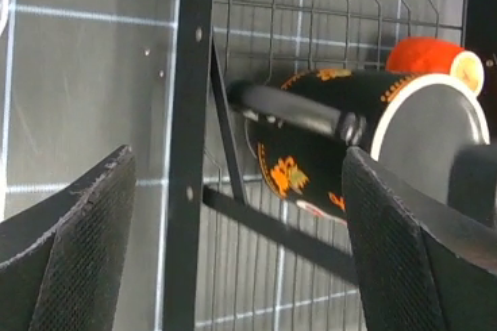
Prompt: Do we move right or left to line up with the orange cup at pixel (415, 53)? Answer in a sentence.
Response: The orange cup at pixel (415, 53) is positioned to the gripper's right.

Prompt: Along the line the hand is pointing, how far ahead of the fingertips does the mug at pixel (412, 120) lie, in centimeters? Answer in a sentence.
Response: Measured along the approach axis, the fingertips are short of the mug at pixel (412, 120) by 9.4 cm.

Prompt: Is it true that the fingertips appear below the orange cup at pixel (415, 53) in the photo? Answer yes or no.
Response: Yes.

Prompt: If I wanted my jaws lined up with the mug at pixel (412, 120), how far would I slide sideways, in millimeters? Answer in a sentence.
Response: The lateral move that lines the hand up with the mug at pixel (412, 120) is 95 mm right.

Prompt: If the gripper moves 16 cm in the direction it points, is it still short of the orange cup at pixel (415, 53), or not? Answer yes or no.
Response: Yes

